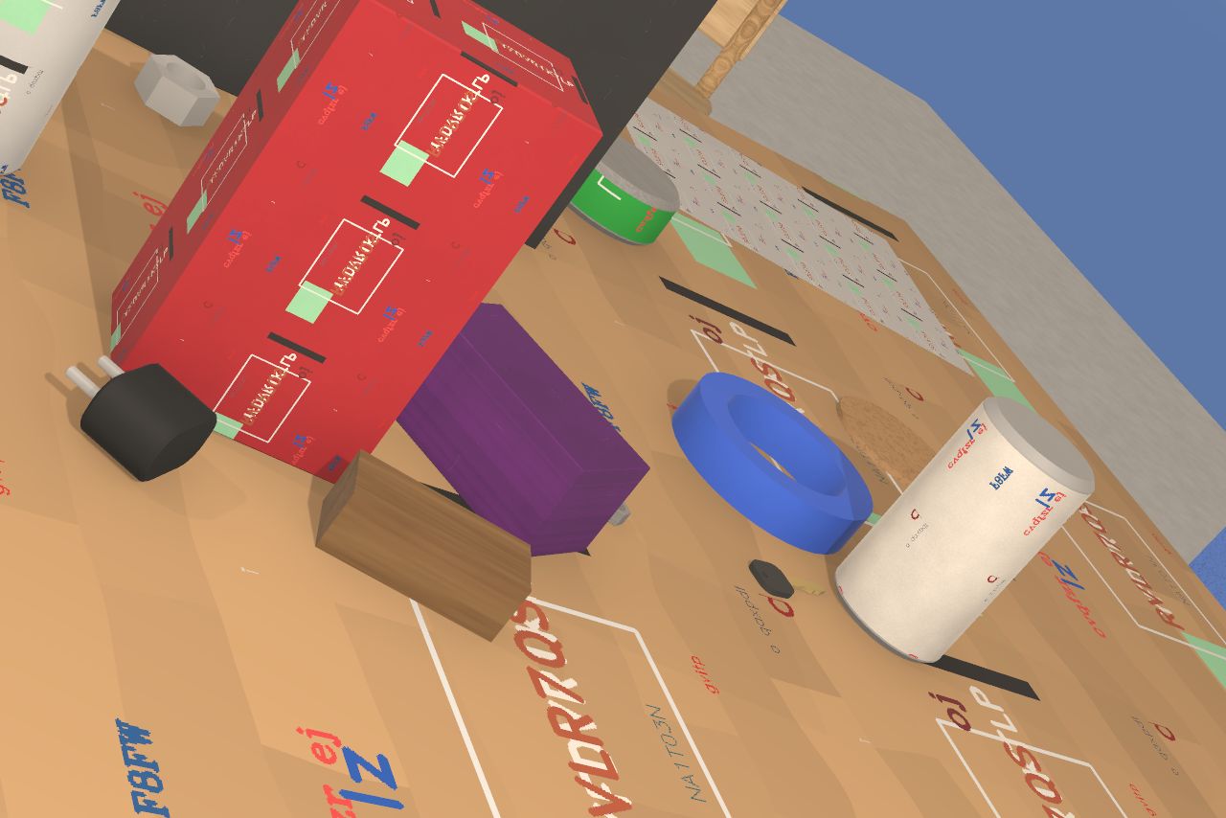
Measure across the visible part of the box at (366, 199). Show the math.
Real size ≈ 18.0 cm
Edge pixels: (218, 432), (487, 10)
Size in pixels = √((487 - 218)² + (432 - 10)²) = 500 px
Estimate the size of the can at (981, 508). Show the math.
Real size ≈ 13.1 cm
Edge pixels: (869, 634), (1054, 428)
Size in pixels = √((1054 - 869)² + (634 - 428)²) = 277 px
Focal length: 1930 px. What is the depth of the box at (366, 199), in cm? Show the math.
Distance = focal length × real size / size in pixels = 1930 × 18.0 / 500 = 69.5 cm
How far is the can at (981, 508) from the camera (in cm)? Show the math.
Distance = focal length × real size / size in pixels = 1930 × 13.1 / 277 = 91.3 cm
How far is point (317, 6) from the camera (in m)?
0.659
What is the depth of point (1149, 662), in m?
1.152
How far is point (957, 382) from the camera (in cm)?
138.2
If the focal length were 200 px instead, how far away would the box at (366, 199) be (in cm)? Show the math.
Distance = focal length × real size / size in pixels = 200 × 18.0 / 500 = 7.2 cm
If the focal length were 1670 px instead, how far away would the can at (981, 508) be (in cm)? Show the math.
Distance = focal length × real size / size in pixels = 1670 × 13.1 / 277 = 79.0 cm
